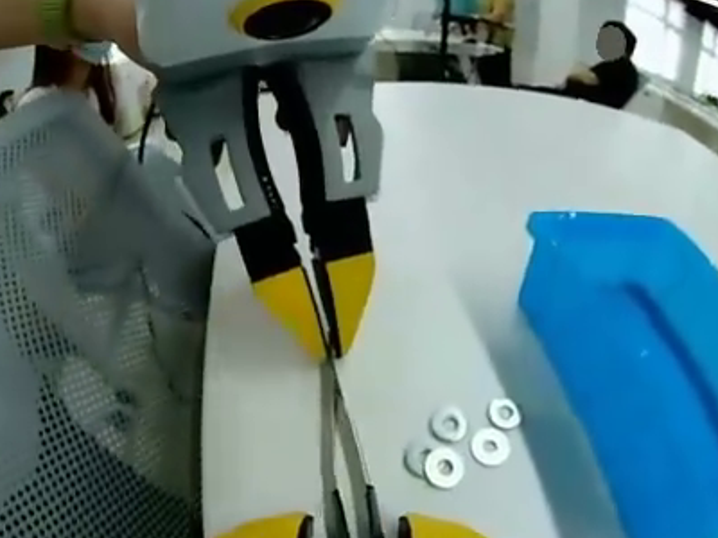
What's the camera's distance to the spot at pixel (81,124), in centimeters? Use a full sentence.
Along the camera's viewing axis, the spot at pixel (81,124) is 16.4 centimeters out.
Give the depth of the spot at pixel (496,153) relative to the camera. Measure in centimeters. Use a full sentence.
The spot at pixel (496,153) sits 37.5 centimeters from the camera.
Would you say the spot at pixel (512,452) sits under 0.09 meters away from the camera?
No
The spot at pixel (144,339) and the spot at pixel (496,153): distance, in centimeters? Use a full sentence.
The actual distance between the spot at pixel (144,339) and the spot at pixel (496,153) is close to 36.4 centimeters.
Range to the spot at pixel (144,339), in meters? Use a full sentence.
The range from the camera to the spot at pixel (144,339) is 0.171 meters.
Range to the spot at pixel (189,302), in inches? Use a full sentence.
The camera sees the spot at pixel (189,302) at a depth of 8.3 inches.
